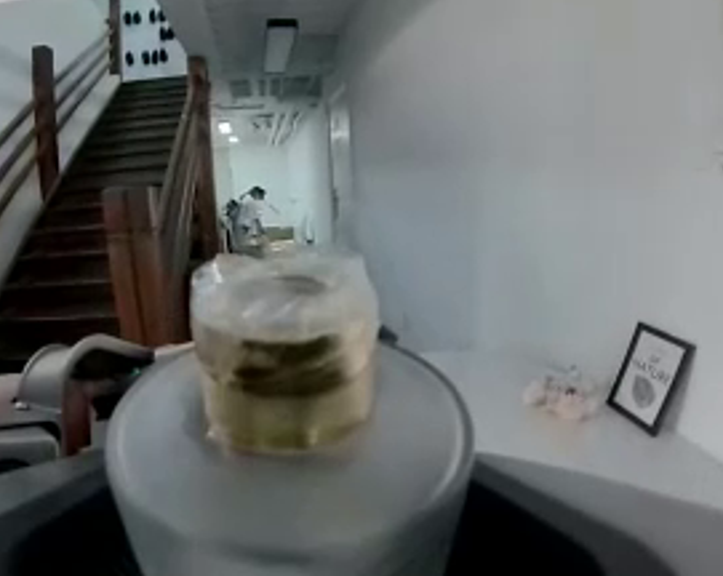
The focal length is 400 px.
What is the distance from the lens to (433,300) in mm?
2096

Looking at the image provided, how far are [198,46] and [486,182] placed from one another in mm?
2695

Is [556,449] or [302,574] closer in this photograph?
[302,574]

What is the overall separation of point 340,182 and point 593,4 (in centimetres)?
343.9

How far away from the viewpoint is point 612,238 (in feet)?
3.052

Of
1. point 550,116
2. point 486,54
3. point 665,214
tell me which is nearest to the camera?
point 665,214

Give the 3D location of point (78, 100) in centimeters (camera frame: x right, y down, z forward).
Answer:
(-285.5, -191.3, 323.5)

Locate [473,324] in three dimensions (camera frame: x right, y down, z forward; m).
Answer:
(0.468, 0.152, 1.690)

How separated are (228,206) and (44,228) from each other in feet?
9.070

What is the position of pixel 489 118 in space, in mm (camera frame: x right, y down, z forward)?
(478, -603, 1385)

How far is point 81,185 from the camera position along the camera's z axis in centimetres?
284.6

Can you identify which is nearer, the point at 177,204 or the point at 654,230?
the point at 654,230

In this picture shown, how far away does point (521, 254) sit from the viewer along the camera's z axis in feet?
4.316

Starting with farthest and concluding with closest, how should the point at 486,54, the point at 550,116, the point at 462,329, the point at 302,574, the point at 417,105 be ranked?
the point at 417,105
the point at 462,329
the point at 486,54
the point at 550,116
the point at 302,574

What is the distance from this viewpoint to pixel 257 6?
2547 millimetres

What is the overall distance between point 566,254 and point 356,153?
262.5cm

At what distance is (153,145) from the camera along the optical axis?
3.295 m

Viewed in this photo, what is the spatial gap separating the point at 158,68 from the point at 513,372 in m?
6.034

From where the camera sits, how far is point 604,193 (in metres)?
0.937

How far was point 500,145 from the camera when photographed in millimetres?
1354

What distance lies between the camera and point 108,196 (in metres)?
1.150

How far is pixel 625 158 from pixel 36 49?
3.984m

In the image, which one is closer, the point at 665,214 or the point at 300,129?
the point at 665,214
